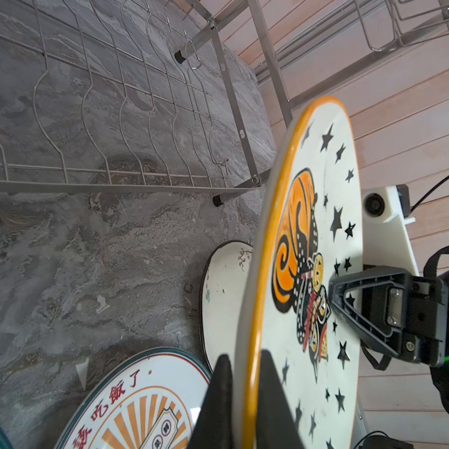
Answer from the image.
> To aim at the black-starred plate at pixel x=311, y=194, where should the TCP go, across and up or down?
The gripper is lined up with the black-starred plate at pixel x=311, y=194 once it moves 33 millimeters right and 30 millimeters up.
> Along the gripper's pointing direction, how far is the fingertip plane from the black-starred plate at pixel x=311, y=194?
The approach depth from the fingertips to the black-starred plate at pixel x=311, y=194 is about 68 millimeters.
